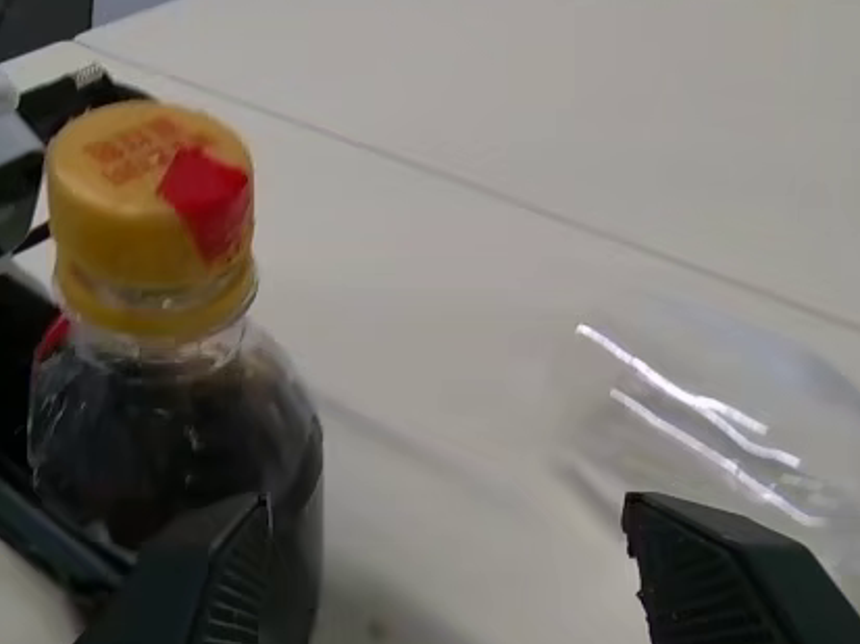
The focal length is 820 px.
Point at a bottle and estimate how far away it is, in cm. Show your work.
Pixel: (169, 409)
Opposite edges: (32, 393), (305, 393)
Apparent size = 305 - 32 = 273 px
Physical size ~ 5.1 cm
Distance from the camera = focal length * physical size / apparent size = 820 * 5.1 / 273 = 15.3 cm
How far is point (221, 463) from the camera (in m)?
0.15
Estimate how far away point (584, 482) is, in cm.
27.5
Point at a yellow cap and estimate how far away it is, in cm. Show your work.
Pixel: (150, 182)
Opposite edges: (148, 100), (153, 334)
Apparent size = sqrt((153 - 148)**2 + (334 - 100)**2) = 234 px
Physical size ~ 3.5 cm
Distance from the camera = focal length * physical size / apparent size = 820 * 3.5 / 234 = 12.3 cm
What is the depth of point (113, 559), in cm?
16.1
